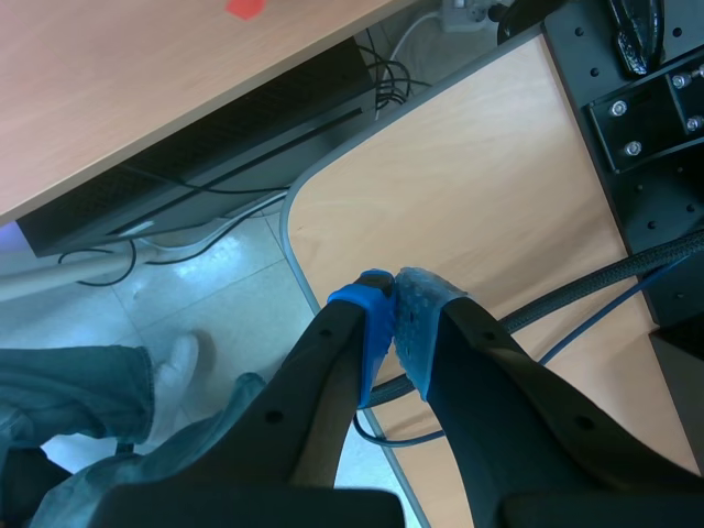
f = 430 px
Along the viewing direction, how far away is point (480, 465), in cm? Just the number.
9

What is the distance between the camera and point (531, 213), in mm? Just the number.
333

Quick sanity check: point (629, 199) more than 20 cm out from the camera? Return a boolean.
True

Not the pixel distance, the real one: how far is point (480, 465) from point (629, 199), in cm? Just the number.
31

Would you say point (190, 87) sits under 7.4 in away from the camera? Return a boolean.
False

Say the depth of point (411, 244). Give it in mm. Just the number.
341

